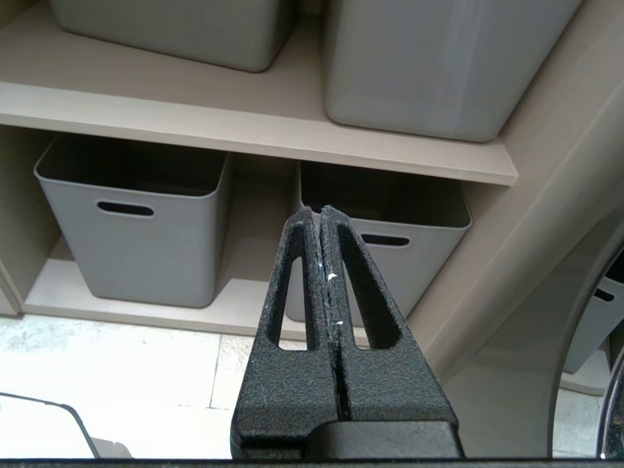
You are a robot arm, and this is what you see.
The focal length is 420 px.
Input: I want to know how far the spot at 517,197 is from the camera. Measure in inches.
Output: 21.2 in
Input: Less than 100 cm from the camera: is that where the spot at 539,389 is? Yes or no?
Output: yes
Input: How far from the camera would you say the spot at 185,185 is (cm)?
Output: 88.4 cm
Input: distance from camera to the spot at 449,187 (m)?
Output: 0.698 m
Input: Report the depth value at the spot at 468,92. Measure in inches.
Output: 19.9 in
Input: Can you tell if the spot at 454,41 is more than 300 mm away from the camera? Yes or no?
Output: yes
